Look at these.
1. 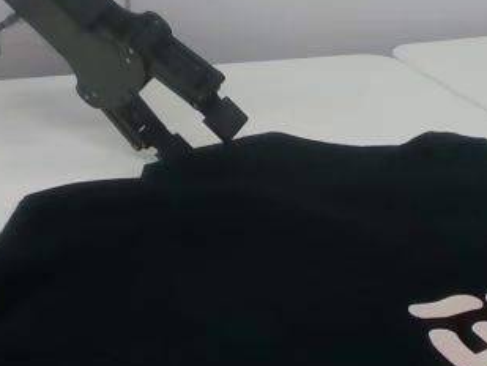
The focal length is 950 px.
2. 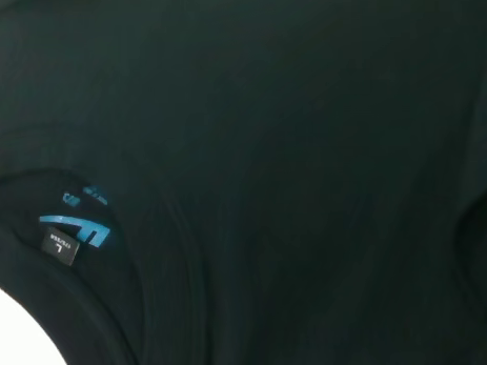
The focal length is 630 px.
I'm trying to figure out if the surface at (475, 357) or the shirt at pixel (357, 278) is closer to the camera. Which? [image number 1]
the surface at (475, 357)
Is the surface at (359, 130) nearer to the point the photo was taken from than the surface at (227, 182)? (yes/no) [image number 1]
no
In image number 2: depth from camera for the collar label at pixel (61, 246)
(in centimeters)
about 29.2 cm
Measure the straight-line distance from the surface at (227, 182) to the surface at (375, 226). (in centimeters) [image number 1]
about 9.5 cm
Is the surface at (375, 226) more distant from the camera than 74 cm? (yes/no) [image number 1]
no
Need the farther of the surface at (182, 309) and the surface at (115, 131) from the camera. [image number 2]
the surface at (115, 131)
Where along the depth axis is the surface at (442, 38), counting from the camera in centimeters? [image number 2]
about 22.8 cm
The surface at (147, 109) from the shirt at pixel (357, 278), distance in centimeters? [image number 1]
about 19.9 cm
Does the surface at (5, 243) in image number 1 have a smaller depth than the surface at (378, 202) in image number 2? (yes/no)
no
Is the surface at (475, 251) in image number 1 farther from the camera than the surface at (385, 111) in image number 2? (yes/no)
yes
